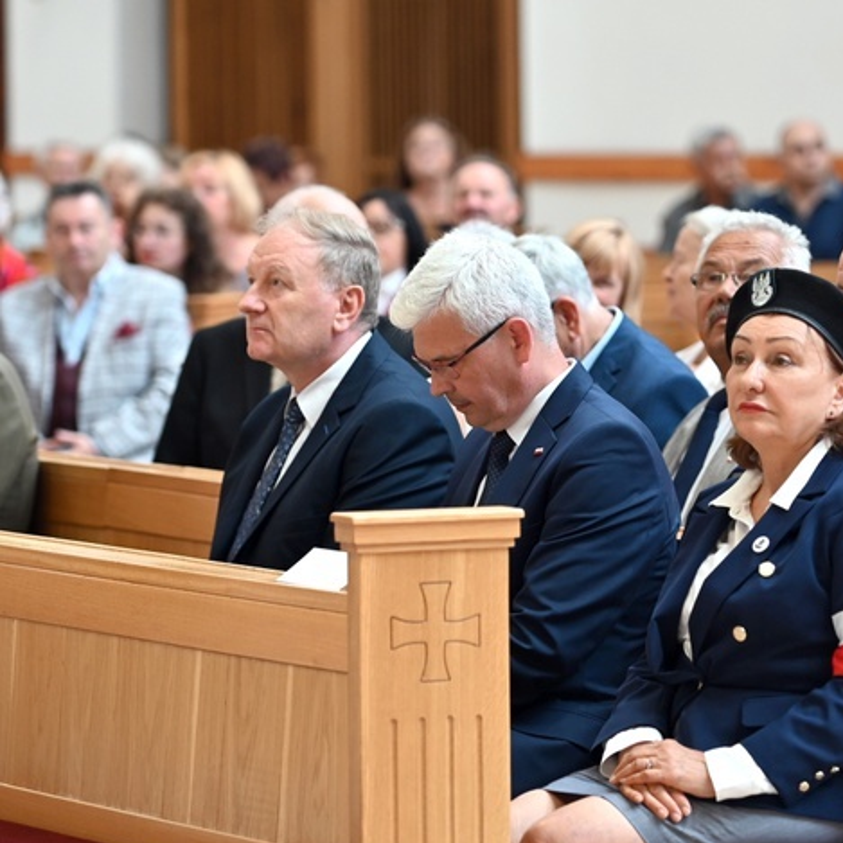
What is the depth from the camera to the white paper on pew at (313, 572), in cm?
653.1
